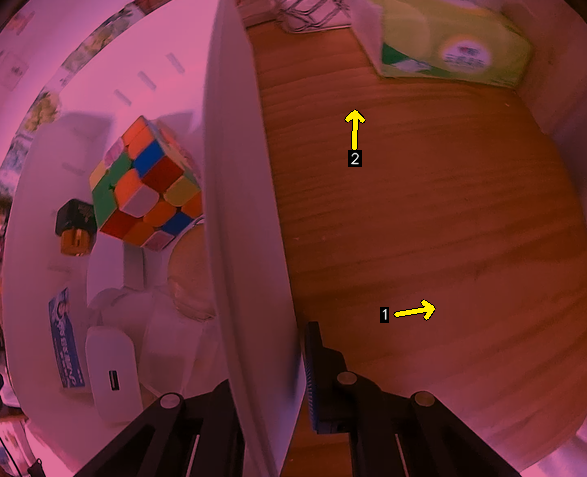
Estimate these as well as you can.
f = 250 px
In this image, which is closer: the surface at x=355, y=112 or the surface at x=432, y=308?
the surface at x=432, y=308
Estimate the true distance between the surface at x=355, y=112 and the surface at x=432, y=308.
0.141 meters
